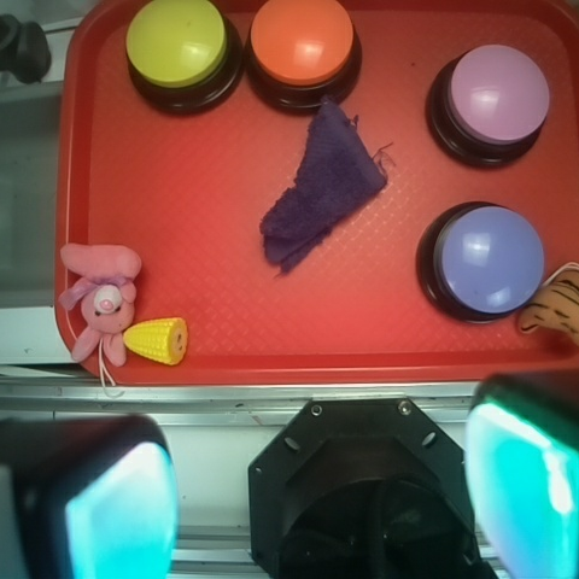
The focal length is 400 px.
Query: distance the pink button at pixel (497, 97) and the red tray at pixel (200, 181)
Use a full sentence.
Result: From the pink button at pixel (497, 97) to the red tray it is 21.6 cm.
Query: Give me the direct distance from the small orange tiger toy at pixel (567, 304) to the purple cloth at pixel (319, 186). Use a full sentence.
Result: Measured point to point, the small orange tiger toy and the purple cloth are 19.0 cm apart.
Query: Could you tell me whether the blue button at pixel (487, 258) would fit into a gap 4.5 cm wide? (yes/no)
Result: no
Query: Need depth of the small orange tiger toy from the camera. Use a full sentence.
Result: Along the camera's viewing axis, the small orange tiger toy is 26.6 cm out.
